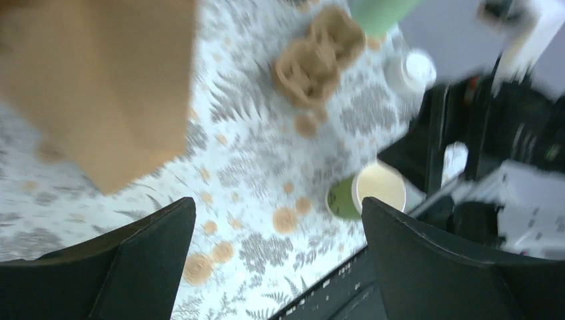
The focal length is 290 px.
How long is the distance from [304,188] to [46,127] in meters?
0.36

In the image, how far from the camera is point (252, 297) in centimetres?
40.9

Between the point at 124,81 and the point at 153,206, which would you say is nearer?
the point at 124,81

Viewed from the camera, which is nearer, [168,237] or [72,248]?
[72,248]

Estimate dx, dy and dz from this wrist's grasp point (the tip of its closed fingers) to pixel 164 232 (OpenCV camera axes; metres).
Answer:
(-0.044, 0.008, -0.040)

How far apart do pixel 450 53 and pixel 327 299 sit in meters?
0.63

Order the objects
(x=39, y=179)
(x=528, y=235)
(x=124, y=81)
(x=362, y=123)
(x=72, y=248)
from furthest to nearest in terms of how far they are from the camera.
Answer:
(x=362, y=123)
(x=528, y=235)
(x=39, y=179)
(x=124, y=81)
(x=72, y=248)

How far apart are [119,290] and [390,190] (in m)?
0.41

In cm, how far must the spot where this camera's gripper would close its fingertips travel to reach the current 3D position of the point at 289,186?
32.5

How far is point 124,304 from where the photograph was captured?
82mm

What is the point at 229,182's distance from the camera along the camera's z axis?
436mm

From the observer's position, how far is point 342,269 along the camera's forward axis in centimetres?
47.4

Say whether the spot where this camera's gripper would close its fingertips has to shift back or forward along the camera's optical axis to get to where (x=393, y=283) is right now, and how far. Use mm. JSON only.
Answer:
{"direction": "back", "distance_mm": 41}

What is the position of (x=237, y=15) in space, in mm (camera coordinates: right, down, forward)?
(-84, -268, 515)

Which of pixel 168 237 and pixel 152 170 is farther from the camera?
pixel 152 170

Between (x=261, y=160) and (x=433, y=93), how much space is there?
29.5cm

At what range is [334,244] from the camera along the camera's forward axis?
48.0 centimetres

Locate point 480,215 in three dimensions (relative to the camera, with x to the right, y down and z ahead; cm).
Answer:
(30.4, 8.1, 43.8)

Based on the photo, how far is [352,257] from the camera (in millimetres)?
489

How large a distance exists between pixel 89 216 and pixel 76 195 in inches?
1.21

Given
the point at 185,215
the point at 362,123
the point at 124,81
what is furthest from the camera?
the point at 362,123

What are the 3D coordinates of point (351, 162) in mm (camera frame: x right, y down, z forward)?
(125, -1, 533)

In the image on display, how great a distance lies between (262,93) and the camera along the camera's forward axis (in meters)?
0.49

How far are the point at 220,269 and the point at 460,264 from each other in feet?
1.25

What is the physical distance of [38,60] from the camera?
0.14m

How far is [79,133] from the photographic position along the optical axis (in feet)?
0.71

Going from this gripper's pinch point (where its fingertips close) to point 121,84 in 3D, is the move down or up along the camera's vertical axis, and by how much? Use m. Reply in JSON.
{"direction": "up", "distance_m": 0.073}
